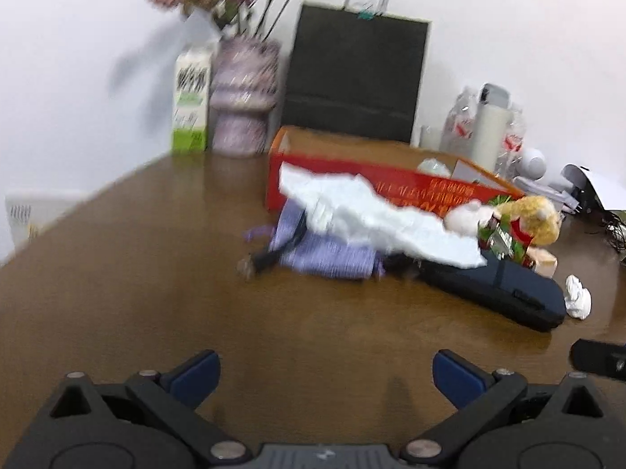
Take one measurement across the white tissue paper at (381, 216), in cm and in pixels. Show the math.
Physical size: about 17.8 cm
Edges: (279, 186), (478, 246)
Size in the image = sqrt((478 - 279)^2 + (246 - 186)^2) = 208 px
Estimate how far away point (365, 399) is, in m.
0.167
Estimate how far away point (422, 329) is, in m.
0.224
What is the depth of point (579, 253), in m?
0.436
